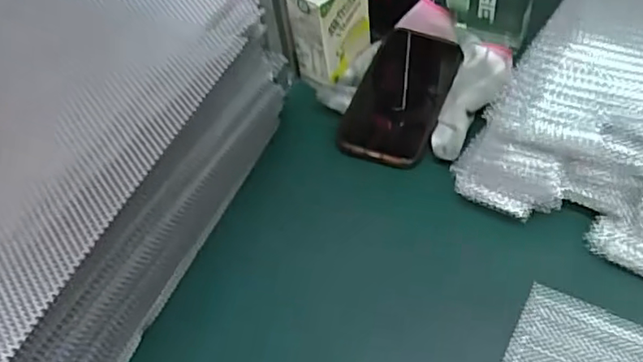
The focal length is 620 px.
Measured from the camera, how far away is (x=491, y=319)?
516mm

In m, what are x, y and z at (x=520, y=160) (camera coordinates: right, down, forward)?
(0.160, -0.017, 0.478)

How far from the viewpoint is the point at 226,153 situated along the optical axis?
1.755 feet

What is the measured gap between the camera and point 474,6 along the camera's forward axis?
618 mm

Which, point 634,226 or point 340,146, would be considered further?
point 340,146

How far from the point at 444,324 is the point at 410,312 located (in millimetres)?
32

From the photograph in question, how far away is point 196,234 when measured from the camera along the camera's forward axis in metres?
0.533

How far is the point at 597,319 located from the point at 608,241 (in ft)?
0.216

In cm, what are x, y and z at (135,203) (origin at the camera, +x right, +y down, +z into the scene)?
(-12.0, 1.7, 45.7)

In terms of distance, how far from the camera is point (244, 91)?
1.765ft

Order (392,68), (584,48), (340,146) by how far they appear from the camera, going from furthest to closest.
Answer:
(392,68) > (340,146) > (584,48)

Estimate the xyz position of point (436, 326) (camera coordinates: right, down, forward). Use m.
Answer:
(0.098, 0.124, 0.512)

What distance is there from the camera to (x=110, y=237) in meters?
0.439

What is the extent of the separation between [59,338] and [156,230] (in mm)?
96

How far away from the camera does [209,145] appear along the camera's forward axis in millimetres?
514

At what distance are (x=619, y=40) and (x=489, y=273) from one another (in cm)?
23.2

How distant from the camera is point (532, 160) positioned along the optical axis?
0.475m

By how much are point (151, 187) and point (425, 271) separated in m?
0.226

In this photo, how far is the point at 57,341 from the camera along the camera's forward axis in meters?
0.416

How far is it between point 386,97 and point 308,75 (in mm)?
190

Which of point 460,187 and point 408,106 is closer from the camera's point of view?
point 460,187

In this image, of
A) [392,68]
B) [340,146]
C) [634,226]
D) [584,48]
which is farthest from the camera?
[392,68]
